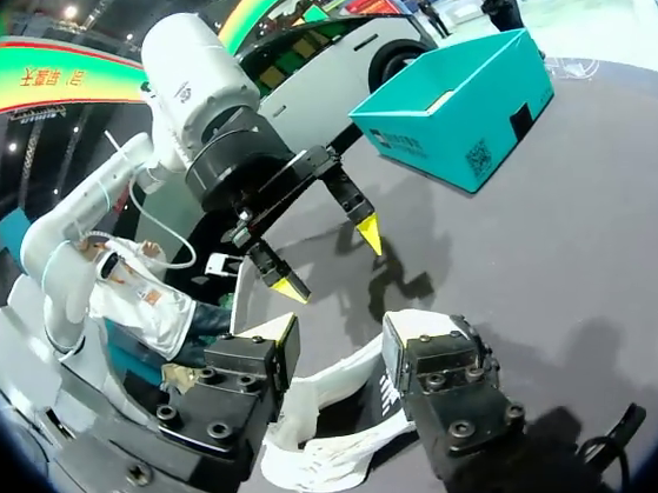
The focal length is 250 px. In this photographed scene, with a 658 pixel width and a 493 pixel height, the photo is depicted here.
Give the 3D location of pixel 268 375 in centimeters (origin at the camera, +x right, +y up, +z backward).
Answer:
(-2.1, -4.6, -7.8)

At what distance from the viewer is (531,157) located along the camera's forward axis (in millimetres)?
252

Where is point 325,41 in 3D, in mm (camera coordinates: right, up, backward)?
(-65, 2044, -1889)

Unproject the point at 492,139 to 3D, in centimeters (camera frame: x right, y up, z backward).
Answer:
(22.9, 14.6, -27.1)

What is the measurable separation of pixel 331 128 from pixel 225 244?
164.2 cm

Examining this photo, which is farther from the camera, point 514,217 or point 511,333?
point 514,217

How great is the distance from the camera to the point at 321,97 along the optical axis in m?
2.147

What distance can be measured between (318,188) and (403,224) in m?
0.474

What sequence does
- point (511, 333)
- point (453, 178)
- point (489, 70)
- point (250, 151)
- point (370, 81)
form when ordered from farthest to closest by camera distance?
1. point (370, 81)
2. point (453, 178)
3. point (489, 70)
4. point (511, 333)
5. point (250, 151)

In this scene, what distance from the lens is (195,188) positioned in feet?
0.513

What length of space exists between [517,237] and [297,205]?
744 mm

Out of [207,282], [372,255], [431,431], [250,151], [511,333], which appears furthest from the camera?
[207,282]

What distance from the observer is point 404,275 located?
0.329m

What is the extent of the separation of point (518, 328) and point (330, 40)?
274.3 cm

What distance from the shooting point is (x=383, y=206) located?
0.472 metres

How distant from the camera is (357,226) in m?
0.212

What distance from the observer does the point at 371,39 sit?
6.209 feet

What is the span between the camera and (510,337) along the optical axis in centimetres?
17.6

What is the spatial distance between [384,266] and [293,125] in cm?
227.4

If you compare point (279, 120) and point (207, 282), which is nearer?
point (279, 120)

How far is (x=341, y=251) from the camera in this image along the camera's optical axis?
0.483 metres

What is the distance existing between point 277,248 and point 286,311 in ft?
0.972
